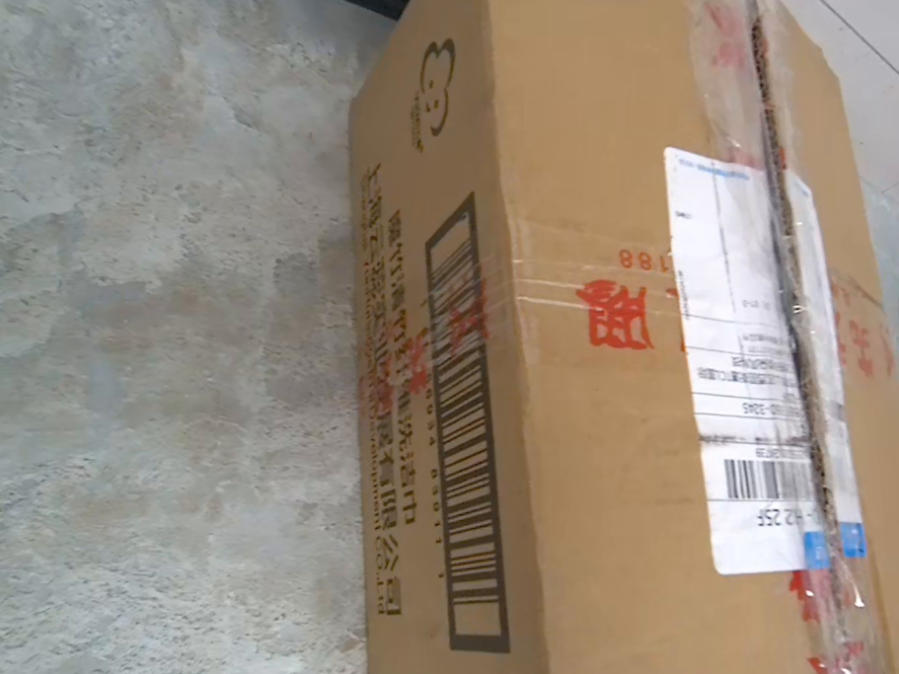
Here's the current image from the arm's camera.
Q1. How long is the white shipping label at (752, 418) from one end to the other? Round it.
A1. 13 cm.

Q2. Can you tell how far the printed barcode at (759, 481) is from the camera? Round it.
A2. 20 cm.

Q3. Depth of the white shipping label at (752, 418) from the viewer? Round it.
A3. 21 cm.

